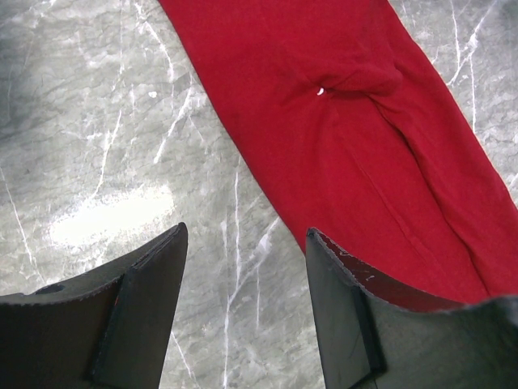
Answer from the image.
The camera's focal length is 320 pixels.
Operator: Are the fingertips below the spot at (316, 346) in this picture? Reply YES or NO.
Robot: NO.
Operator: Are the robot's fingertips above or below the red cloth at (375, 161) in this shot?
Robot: Below.
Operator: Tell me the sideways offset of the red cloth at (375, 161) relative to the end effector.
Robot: 13.2 cm right.
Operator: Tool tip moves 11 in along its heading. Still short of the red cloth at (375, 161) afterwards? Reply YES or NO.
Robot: NO.
